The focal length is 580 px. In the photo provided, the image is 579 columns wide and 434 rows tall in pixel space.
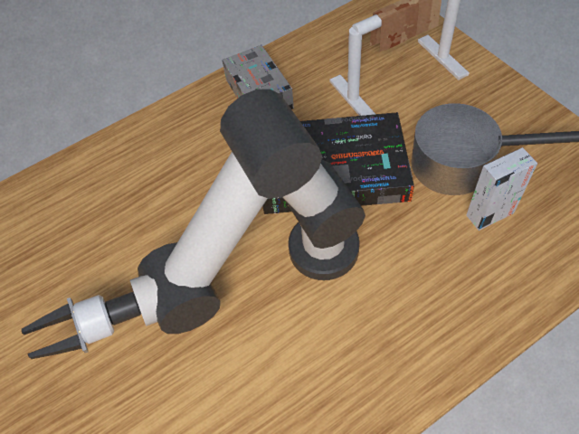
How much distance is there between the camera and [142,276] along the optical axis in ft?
3.15

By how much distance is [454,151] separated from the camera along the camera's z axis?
4.109ft

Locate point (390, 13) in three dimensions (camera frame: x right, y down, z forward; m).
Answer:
(0.207, -0.418, 1.190)

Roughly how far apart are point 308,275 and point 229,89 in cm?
54.7

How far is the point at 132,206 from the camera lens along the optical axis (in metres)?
1.24

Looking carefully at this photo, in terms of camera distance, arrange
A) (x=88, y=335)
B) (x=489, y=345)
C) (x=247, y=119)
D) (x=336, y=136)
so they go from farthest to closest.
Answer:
1. (x=336, y=136)
2. (x=489, y=345)
3. (x=88, y=335)
4. (x=247, y=119)

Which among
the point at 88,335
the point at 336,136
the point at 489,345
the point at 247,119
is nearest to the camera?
the point at 247,119

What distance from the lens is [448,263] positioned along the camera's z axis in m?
1.11

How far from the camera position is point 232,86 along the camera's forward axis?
1375 mm

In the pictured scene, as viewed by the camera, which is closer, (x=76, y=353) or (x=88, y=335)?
(x=88, y=335)

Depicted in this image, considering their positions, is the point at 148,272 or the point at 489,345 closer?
the point at 148,272

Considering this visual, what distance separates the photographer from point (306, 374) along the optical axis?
1014 mm

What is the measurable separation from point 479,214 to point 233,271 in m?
0.49

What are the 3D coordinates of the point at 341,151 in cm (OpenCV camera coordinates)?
(10.8, -13.6, 120.6)

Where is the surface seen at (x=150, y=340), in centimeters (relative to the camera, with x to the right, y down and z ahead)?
(-25.5, 22.7, 106.8)

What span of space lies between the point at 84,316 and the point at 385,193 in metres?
0.61

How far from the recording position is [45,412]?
1008 mm

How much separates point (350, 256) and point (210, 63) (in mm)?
1585

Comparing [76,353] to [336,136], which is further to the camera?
[336,136]

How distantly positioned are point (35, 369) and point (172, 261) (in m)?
0.37

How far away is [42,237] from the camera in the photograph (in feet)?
3.96

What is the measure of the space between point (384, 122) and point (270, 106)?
509 mm

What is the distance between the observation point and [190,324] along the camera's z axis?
97.0cm
